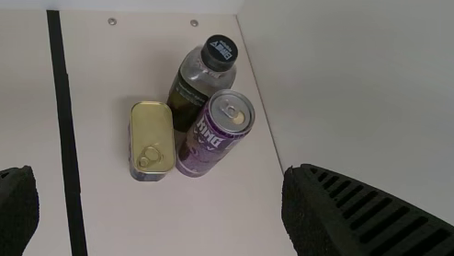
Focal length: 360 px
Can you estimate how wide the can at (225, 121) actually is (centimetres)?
Approximately 5.1 cm
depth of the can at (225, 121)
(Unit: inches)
Approximately 15.3 in
